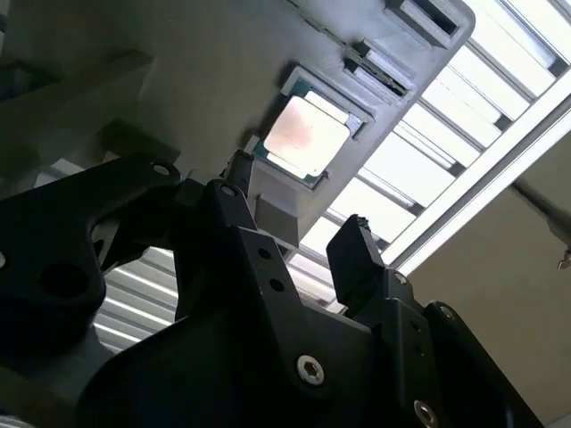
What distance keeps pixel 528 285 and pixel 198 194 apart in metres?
1.658

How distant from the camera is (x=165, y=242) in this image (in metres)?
0.103

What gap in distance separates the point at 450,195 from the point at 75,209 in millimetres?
249

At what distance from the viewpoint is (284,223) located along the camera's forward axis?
9.52 inches

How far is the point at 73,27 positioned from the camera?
0.192 meters

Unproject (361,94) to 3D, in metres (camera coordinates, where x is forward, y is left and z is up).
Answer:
(0.212, -0.046, 0.072)

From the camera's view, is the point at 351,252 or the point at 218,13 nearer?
the point at 351,252

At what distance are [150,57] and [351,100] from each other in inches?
4.68

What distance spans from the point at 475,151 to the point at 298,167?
12.5 centimetres

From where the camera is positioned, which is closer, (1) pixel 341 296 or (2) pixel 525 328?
(1) pixel 341 296

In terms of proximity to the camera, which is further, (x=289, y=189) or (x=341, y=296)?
(x=289, y=189)

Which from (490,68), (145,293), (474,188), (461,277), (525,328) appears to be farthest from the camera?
(525,328)

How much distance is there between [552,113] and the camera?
0.745ft

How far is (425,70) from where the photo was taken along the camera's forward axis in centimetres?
20.4

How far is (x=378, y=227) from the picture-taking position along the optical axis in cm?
27.4

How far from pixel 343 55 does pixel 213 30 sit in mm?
74

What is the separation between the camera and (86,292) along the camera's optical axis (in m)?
0.061

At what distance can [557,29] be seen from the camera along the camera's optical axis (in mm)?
201

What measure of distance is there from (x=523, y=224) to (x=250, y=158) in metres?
1.392

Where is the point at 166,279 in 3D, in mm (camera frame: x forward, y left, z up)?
(301, 101, -57)

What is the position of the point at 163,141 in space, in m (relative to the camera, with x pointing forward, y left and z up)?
(0.228, 0.078, 0.047)

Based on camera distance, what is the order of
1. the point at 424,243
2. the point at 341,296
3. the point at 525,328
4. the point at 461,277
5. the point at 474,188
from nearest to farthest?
the point at 341,296 → the point at 474,188 → the point at 424,243 → the point at 461,277 → the point at 525,328

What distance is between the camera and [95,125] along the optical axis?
160 mm
